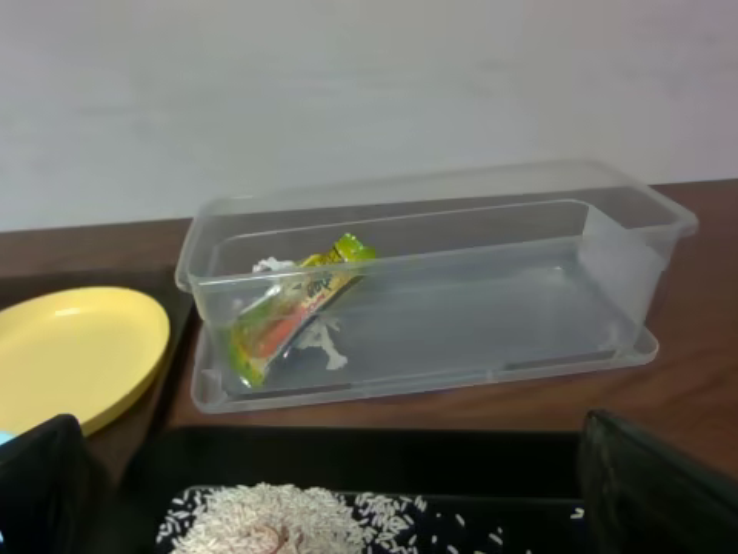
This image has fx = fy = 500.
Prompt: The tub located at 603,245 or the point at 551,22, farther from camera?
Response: The more distant is the point at 551,22.

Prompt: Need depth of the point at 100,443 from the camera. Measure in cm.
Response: The depth is 29.9 centimeters.

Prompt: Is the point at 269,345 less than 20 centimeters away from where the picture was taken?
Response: No

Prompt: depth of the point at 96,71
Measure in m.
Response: I'd say 0.511 meters.

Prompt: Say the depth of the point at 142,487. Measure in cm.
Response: Maybe 25.3 centimeters.

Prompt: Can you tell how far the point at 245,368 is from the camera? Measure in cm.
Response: About 33.5 centimeters.

